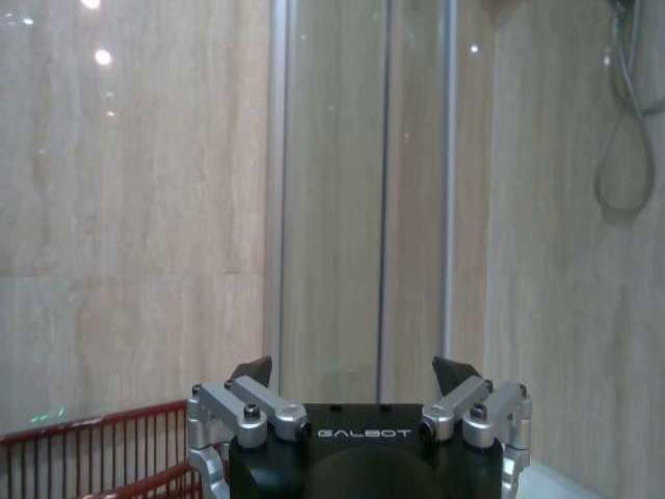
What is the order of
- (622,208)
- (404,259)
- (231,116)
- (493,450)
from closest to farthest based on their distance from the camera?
(493,450) → (404,259) → (231,116) → (622,208)

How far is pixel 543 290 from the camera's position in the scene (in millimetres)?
1026

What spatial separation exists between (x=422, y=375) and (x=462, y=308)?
757 millimetres

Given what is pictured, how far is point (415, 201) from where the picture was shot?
44.8 cm

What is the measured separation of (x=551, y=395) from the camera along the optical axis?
0.996 meters

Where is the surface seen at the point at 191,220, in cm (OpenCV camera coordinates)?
(-30.4, -5.1, 70.8)

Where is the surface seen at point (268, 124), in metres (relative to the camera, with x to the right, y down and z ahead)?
(-0.157, -0.222, 0.776)

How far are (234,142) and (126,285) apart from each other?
30.6cm

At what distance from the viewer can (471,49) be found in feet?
3.698

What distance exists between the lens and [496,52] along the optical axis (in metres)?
1.182

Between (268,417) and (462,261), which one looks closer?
(268,417)

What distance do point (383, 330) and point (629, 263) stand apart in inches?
30.85

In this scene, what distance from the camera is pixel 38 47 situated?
1.889 feet

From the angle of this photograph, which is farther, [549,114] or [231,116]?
[549,114]

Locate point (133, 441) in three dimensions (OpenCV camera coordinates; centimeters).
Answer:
(-40.3, 27.8, 66.5)

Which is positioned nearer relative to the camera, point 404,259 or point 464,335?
point 404,259

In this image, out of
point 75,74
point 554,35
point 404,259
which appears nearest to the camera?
point 404,259

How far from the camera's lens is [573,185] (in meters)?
0.971

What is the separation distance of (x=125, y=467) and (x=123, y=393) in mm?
110

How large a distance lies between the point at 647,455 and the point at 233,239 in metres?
1.054

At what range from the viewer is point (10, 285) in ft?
1.870

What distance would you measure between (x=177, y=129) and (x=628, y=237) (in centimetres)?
109.1

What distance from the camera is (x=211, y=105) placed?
0.717 m
